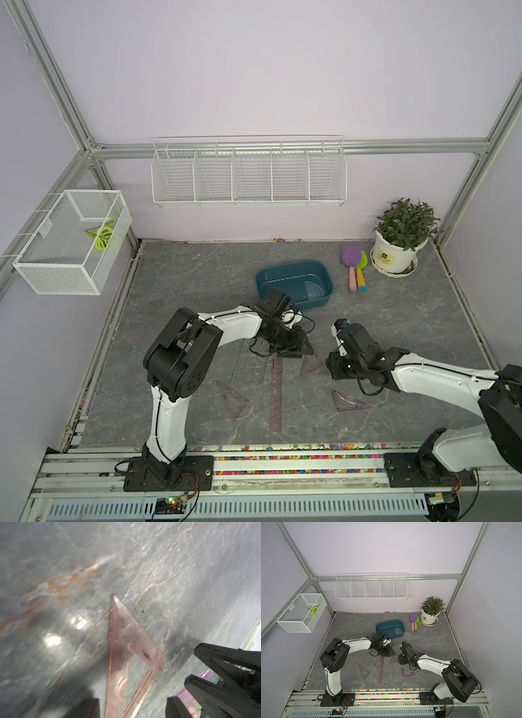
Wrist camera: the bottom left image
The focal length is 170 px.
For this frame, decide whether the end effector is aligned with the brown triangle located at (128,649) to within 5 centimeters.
yep
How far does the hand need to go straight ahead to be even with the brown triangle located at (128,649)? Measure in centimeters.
I'd say 2.0 centimeters.
